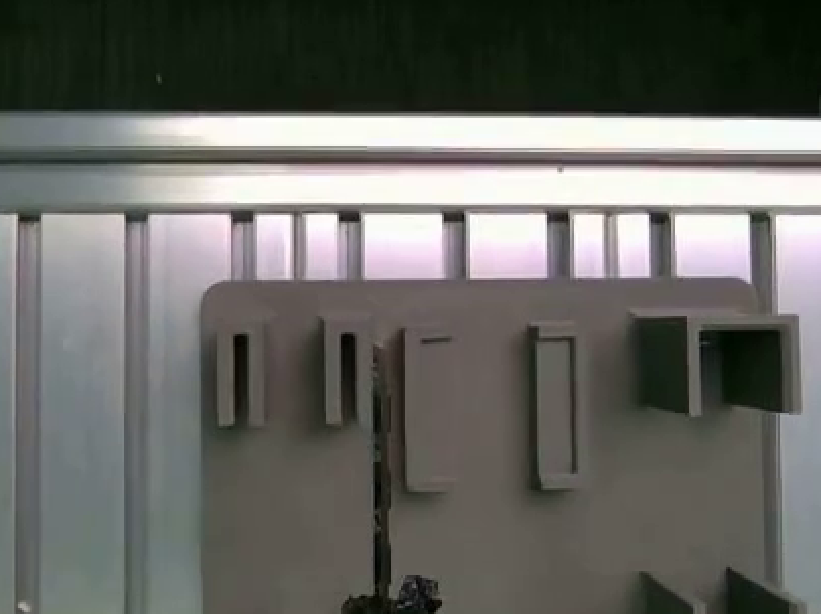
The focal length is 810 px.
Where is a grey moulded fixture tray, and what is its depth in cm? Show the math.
Position in the image: (584, 495)
Edge pixels: (203, 515), (776, 511)
Apparent size = √((776 - 203)² + (515 - 511)²) = 573 px
Real size ≈ 21.6 cm
Distance = focal length × real size / apparent size = 810 × 21.6 / 573 = 30.5 cm
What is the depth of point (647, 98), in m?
1.138
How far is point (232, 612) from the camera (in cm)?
28.8
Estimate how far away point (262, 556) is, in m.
0.289
